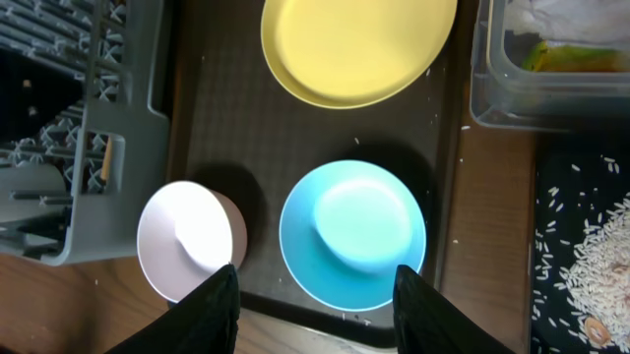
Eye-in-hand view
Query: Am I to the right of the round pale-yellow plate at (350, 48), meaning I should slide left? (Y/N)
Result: N
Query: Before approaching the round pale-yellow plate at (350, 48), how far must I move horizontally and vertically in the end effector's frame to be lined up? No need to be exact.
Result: You'd move 4 cm right and 5 cm up.
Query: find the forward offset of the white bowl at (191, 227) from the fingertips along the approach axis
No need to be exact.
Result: 23 cm forward.
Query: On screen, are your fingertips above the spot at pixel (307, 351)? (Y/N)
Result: Y.
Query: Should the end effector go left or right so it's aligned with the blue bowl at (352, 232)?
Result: Going by the photo, right.
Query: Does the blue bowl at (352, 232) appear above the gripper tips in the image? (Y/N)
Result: Y.
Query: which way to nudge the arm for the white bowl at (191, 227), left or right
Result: My answer: left.
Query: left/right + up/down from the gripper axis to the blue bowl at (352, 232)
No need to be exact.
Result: The alignment correction needed for the blue bowl at (352, 232) in the end effector's frame is 4 cm right and 10 cm down.
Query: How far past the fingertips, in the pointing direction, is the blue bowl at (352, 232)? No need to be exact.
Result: 18 cm more.
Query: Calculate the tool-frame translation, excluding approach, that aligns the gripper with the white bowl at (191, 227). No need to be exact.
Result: It's 14 cm left and 13 cm down in the gripper's frame.
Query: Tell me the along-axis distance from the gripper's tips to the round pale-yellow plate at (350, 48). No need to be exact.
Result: 26 cm along the approach axis.
